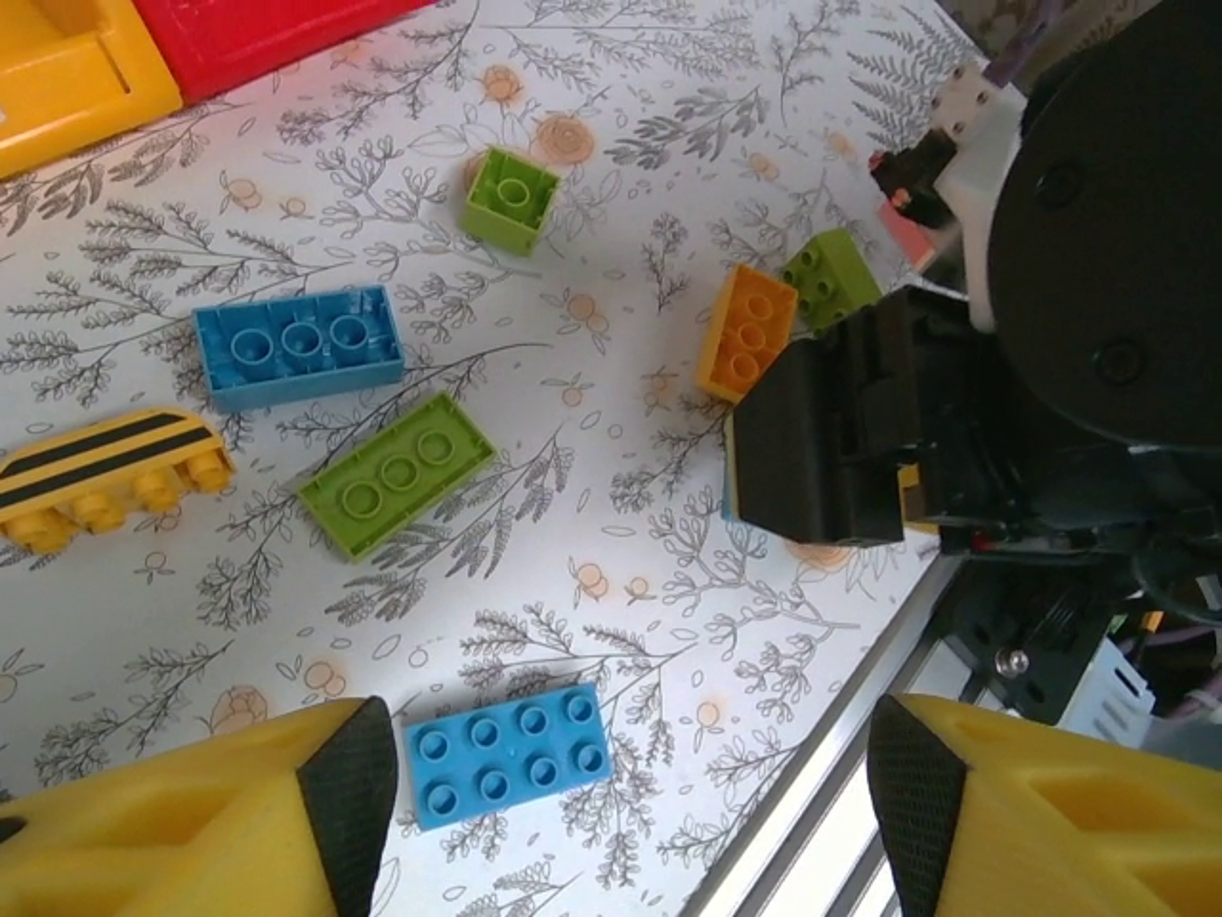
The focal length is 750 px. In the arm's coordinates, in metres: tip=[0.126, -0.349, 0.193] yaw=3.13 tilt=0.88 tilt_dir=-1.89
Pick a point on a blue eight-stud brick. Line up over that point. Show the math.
Blue eight-stud brick: at (505, 751)
Where the gripper would land: (457, 742)
Error right in the picture: about 0.015 m
Error up in the picture: about -0.003 m
Picture right, in the arm's axes = (cos(yaw), sin(yaw)) = (cos(3.13), sin(3.13)) = (-1.000, 0.012)
Picture up, in the arm's axes = (-sin(yaw), cos(yaw)) = (-0.012, -1.000)
Move = error right * picture right + error up * picture up = 0.015 * (-1.000, 0.012) + (-0.003) * (-0.012, -1.000) = (-0.015, 0.003) m
Goal = tip + move = (0.126, -0.349) + (-0.015, 0.003) = (0.111, -0.346) m
Distance to move = sqrt((-0.015)^2 + 0.003^2) = 0.015 m
Lined up to begin with (within 0.02 m)? 0.015 < 0.02, so yes
